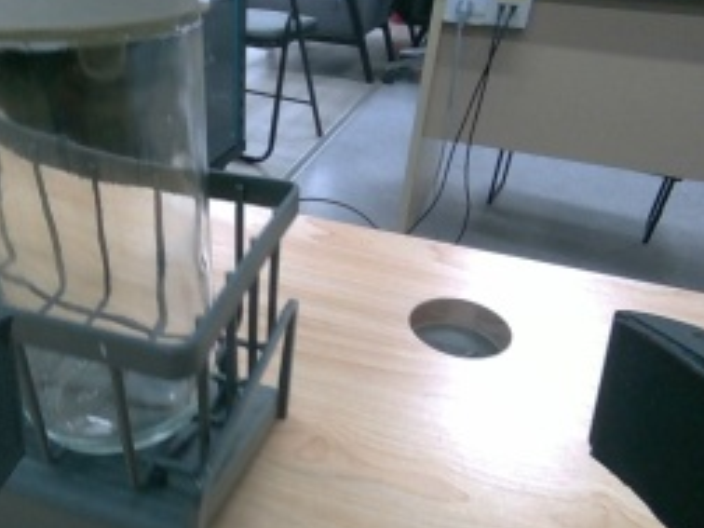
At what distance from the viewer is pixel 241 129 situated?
6.664 ft

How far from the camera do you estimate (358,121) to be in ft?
8.509

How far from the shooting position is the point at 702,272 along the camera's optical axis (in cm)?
177.9

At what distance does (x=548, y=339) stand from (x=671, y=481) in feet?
0.764

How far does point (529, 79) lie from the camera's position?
1.409 m

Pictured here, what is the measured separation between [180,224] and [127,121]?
0.028 m

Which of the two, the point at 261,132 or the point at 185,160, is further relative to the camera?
the point at 261,132

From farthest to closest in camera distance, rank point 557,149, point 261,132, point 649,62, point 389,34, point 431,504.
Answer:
point 389,34
point 261,132
point 557,149
point 649,62
point 431,504

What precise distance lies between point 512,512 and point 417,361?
8.2 centimetres

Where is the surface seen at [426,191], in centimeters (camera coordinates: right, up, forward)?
(20.3, 20.6, 180.2)

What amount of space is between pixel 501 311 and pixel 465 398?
7.4 cm

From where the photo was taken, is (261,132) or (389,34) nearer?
(261,132)

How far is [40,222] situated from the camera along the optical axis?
11.8 centimetres

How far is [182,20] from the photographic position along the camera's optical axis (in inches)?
4.63

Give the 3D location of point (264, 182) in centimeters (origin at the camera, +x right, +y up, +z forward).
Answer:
(-2.8, 2.5, 19.1)

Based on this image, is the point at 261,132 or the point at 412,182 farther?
the point at 261,132

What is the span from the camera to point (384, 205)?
77.07 inches

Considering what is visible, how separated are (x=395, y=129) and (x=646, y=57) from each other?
127.5 cm

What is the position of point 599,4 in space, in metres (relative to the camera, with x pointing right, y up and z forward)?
(0.482, 0.516, 1.320)

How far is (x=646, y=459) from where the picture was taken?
0.293ft

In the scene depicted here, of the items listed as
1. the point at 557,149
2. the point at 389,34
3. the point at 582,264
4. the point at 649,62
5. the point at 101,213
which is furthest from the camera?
the point at 389,34

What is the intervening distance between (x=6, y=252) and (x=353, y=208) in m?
1.795

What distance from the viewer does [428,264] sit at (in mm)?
363
